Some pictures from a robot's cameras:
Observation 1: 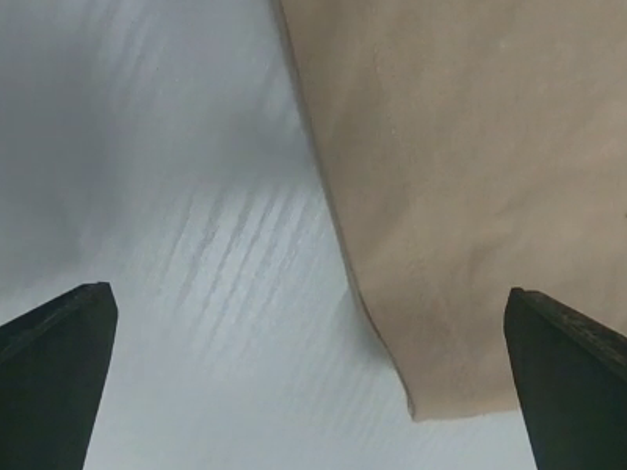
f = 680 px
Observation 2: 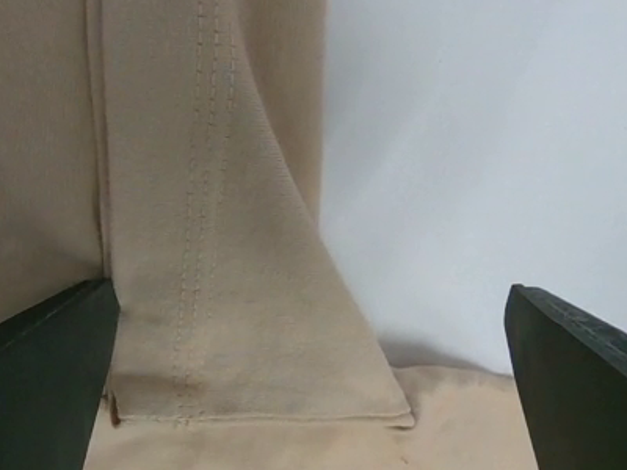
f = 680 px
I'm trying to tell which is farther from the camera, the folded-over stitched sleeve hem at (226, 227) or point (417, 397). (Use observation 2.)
point (417, 397)
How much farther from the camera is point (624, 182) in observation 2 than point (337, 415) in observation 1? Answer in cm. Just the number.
6.1
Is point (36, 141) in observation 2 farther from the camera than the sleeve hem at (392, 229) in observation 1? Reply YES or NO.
NO
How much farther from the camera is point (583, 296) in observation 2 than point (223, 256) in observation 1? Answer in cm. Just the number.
12.4
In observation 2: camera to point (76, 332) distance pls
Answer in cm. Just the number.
12.7
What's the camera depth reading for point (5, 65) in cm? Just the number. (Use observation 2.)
12.0
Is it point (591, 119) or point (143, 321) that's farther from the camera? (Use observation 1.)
point (591, 119)
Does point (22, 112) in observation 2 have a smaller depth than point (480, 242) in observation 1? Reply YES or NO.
YES
